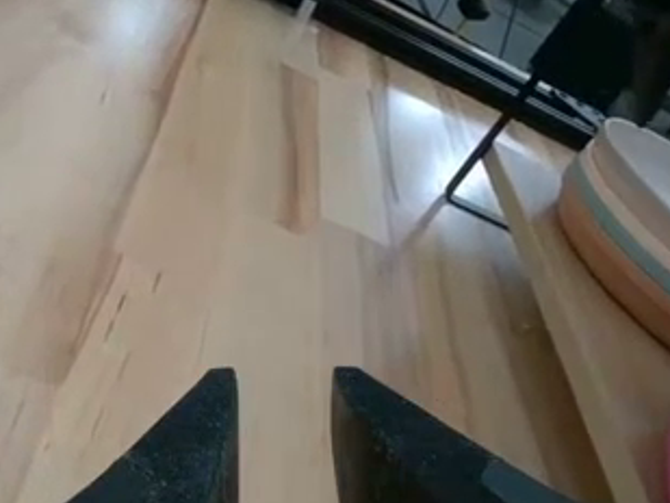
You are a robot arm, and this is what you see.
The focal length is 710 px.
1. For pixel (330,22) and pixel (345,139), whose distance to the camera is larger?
pixel (330,22)
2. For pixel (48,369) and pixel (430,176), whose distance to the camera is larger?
pixel (430,176)
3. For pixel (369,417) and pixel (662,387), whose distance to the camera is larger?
pixel (662,387)
